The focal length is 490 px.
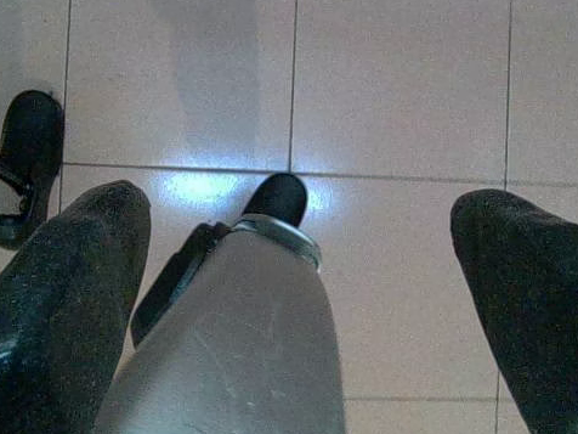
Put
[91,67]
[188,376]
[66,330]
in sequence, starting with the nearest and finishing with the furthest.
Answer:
1. [66,330]
2. [188,376]
3. [91,67]

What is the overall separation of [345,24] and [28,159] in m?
0.430

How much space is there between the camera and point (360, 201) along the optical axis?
0.639m

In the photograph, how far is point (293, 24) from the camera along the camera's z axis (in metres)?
0.609

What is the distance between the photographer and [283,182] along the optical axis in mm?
621

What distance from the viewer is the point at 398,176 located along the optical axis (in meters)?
0.640

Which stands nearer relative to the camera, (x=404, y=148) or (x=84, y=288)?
(x=84, y=288)

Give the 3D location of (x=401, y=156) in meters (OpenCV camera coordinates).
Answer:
(0.146, -0.080, 0.637)

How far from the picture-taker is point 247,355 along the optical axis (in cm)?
14.0

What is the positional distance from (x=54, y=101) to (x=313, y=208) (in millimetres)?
357

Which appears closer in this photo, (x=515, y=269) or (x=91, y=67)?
(x=515, y=269)

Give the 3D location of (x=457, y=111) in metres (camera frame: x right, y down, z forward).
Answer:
(0.221, -0.140, 0.638)

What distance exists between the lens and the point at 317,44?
0.613 metres

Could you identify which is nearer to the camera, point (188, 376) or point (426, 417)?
point (188, 376)

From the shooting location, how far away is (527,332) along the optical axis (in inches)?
3.04

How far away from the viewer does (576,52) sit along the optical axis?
0.645 meters

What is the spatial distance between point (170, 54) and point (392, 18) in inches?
11.40

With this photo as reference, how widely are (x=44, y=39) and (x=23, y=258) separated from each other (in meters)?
0.626

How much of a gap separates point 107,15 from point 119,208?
0.594 metres

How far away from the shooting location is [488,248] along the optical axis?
0.289 feet

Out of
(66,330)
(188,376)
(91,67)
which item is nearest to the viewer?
(66,330)

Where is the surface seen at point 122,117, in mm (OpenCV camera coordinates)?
(-210, -126, 601)
